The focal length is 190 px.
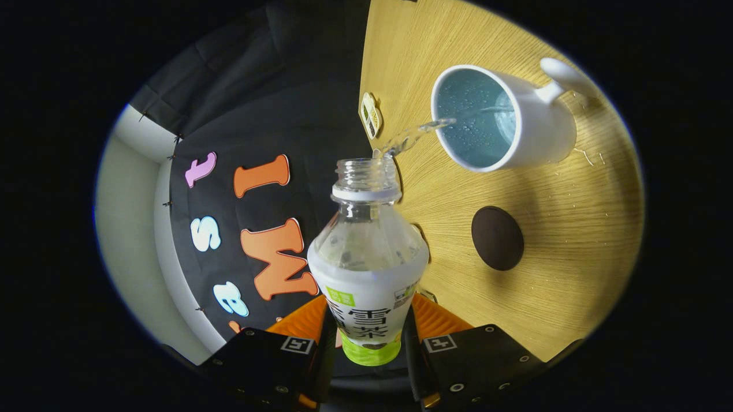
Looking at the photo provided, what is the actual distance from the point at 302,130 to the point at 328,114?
0.156 metres

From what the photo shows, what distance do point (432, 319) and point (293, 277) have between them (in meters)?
0.734

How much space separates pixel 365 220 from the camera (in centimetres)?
8.4

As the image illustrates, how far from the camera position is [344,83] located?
2.808ft

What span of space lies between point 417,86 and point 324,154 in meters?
0.562

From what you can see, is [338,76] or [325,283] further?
[338,76]

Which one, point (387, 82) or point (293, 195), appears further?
point (293, 195)

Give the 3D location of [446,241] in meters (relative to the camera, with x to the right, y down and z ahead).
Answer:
(0.172, 0.086, 0.374)

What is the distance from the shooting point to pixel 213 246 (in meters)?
0.703

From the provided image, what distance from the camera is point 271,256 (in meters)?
0.697

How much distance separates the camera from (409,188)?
0.487 m

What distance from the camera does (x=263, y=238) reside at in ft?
2.327

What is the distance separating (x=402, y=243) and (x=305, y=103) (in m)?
1.054

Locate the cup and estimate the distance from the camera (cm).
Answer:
[498,122], 16.2 cm

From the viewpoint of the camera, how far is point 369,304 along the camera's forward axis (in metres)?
0.078

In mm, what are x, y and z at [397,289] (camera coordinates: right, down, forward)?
(14, 43, 76)

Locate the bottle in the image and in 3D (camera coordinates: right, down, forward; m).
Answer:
(368, 269), at (0.001, 0.030, 0.075)

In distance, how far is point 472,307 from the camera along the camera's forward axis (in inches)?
11.84

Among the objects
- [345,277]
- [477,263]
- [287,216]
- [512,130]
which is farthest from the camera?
[287,216]
